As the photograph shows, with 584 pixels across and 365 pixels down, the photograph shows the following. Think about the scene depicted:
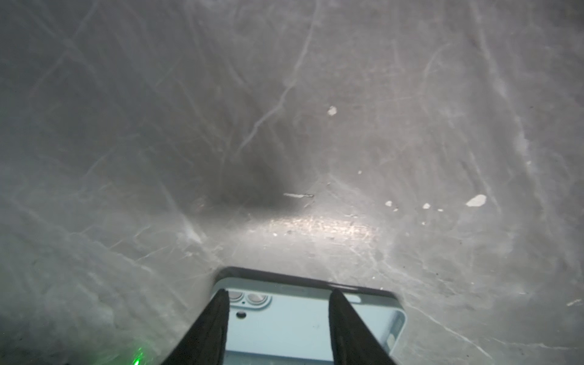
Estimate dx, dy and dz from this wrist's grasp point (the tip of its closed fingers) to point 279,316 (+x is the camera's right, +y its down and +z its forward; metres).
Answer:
(0.000, 0.045, 0.064)

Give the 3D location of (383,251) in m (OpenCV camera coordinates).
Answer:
(0.076, 0.046, 0.150)

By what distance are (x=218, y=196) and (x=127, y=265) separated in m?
0.08

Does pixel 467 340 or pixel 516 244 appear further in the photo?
pixel 467 340

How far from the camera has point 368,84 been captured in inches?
4.58

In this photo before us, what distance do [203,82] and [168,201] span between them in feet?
0.23

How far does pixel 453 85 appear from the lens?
0.12 m

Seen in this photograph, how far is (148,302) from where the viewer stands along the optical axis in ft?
0.49

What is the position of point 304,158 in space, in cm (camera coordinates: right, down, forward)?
(1.5, -1.5, 12.7)

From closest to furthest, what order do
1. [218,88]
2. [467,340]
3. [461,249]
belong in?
[218,88] → [461,249] → [467,340]

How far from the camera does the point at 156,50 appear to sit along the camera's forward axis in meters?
0.11

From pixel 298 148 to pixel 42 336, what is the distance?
233 millimetres

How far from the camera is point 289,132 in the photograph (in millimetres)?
122

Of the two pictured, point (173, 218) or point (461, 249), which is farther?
point (461, 249)

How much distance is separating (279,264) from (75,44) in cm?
16.5

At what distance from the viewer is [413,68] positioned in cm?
11.5

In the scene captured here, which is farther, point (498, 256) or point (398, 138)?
point (498, 256)

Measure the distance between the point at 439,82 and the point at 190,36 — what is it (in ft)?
0.46

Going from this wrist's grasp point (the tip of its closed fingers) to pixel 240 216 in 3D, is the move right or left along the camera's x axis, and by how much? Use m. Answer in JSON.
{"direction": "left", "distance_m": 0.026}

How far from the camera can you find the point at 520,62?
11.8 centimetres

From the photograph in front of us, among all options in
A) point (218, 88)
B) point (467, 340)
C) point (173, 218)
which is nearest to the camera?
point (218, 88)

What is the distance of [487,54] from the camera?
11.6 cm

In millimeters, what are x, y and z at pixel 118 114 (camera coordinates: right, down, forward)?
(-91, -37, 114)

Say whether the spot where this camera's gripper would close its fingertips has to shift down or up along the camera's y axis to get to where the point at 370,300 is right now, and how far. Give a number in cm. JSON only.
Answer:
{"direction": "down", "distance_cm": 3.2}

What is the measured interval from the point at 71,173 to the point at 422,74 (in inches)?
8.40

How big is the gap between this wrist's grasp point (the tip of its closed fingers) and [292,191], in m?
0.06

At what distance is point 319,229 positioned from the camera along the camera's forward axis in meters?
0.14
